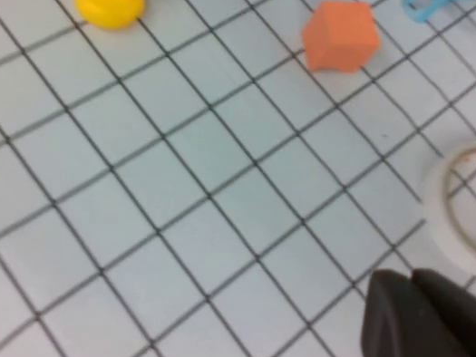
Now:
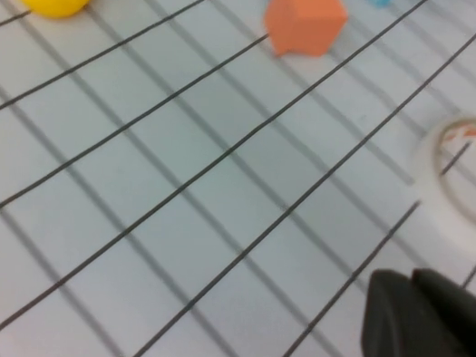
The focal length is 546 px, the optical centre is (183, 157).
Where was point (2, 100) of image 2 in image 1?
[61, 105]
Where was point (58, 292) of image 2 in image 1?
[100, 279]
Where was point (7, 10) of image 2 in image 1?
[68, 17]
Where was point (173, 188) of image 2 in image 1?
[203, 193]
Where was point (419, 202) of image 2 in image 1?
[424, 221]
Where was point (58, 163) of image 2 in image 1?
[105, 166]
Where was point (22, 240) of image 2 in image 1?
[72, 233]
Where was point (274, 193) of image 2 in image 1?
[291, 204]
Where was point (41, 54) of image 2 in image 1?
[96, 63]
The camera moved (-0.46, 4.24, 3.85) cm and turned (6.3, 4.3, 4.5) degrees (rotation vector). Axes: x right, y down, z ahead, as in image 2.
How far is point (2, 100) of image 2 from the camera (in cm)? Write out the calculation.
Same point in image 1: (61, 105)
Lens distortion: small
With the camera's turn undone = (61, 105) rotated by (-6.3, -4.3, -4.5) degrees = (16, 176)
Shift in y = 176 - 100 = 76 px
Pixels from centre = 176 - 157 = 19 px
Depth = (focal length * move down - pixels from centre * move ahead) / shift = (546 * 4.24 - 19 * 3.85) / 76 = (2315.04 - 73.15) / 76 = 2241.89 / 76 = 29.5 cm
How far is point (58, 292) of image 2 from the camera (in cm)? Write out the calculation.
Same point in image 1: (100, 279)
Lens distortion: small
With the camera's turn undone = (100, 279) rotated by (-6.3, -4.3, -4.5) degrees = (67, 354)
Shift in y = 354 - 292 = 62 px
Pixels from centre = 354 - 157 = 197 px
Depth = (focal length * move down - pixels from centre * move ahead) / shift = (546 * 4.24 - 197 * 3.85) / 62 = (2315.04 - 758.45) / 62 = 1556.59 / 62 = 25.1 cm
